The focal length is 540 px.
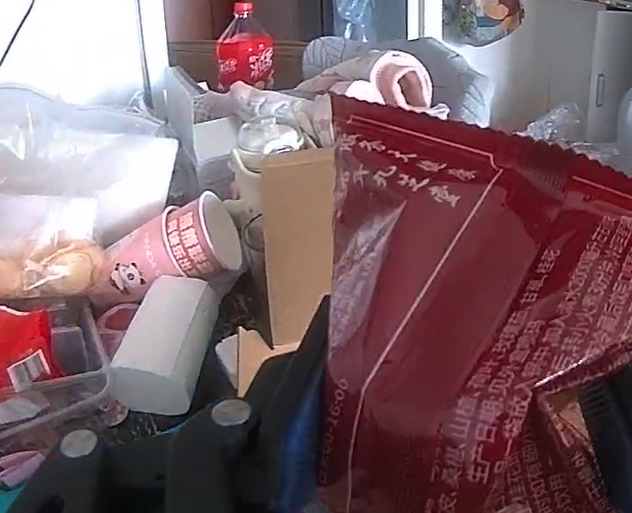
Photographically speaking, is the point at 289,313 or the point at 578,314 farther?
the point at 289,313

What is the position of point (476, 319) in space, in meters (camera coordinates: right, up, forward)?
(0.026, -0.011, 0.086)

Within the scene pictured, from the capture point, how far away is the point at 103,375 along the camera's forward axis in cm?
42.8

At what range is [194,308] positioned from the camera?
500 mm

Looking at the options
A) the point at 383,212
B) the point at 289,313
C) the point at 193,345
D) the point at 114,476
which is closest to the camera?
the point at 114,476

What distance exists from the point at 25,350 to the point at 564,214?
1.544ft

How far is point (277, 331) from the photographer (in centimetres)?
39.0

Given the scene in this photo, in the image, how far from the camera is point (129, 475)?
8.0 cm

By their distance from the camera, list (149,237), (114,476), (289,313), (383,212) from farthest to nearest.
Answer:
(149,237) > (289,313) > (383,212) > (114,476)

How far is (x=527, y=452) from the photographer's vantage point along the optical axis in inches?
3.07

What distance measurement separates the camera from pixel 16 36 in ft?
2.56

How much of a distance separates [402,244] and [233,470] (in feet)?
0.17

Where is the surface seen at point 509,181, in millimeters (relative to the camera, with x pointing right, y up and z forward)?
(37, 14, 97)

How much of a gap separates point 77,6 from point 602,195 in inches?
37.92

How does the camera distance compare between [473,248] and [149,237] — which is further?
[149,237]

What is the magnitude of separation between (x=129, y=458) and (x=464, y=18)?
80.67 inches

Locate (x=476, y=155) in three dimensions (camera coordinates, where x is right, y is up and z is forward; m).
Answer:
(0.032, 0.020, 0.102)

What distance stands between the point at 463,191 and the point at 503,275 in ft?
0.06

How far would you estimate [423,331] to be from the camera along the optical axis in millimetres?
89

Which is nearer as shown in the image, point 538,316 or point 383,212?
point 538,316

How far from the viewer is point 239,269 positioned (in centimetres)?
56.2

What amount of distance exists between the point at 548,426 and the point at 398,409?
24 mm

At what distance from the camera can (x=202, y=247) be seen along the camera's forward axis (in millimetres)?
521
